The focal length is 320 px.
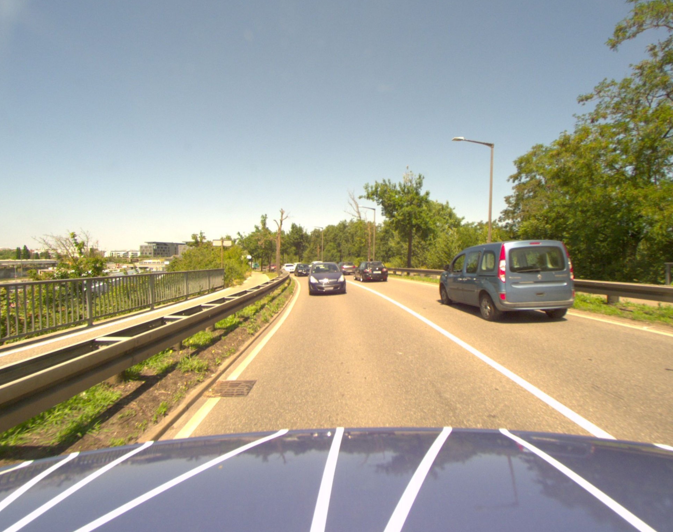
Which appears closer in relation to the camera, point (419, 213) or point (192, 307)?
point (192, 307)

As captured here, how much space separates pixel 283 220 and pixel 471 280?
59.8ft

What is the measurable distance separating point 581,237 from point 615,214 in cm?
255

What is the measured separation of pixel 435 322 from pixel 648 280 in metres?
8.90

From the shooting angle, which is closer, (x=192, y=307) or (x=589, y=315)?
(x=589, y=315)

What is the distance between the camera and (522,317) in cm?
589

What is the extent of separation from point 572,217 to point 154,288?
16961mm

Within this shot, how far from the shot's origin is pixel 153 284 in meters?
10.8

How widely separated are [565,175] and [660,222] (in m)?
3.28

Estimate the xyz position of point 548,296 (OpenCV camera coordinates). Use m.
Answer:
(3.89, 0.55, 5.79)

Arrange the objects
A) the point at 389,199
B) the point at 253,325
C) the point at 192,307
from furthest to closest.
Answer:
the point at 389,199
the point at 192,307
the point at 253,325

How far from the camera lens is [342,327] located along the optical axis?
7.82 meters

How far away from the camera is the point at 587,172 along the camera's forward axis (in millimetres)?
9901

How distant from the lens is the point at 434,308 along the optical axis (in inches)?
392

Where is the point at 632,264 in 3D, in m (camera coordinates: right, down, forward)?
(11.17, -0.06, 11.86)

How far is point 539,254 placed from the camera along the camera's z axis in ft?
19.3

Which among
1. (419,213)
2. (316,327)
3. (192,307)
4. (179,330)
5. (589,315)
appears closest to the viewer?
(179,330)

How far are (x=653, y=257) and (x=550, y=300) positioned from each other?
423 inches

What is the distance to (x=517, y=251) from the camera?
6124 millimetres

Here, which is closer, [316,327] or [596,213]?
[316,327]

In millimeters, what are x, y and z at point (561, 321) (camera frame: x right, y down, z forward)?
(4067, 1014, 5707)

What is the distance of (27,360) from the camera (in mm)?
4883

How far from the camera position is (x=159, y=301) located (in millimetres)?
10608
